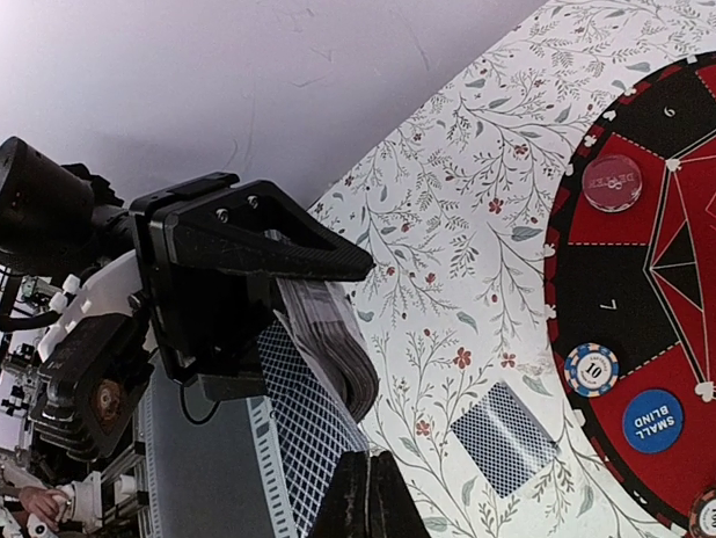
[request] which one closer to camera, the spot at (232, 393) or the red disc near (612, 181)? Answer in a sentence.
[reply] That would be the spot at (232, 393).
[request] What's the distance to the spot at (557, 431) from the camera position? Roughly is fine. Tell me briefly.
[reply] 27 centimeters.
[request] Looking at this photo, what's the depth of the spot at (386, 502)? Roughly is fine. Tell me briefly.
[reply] 7 centimeters from the camera.
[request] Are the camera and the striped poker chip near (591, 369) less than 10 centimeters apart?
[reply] No
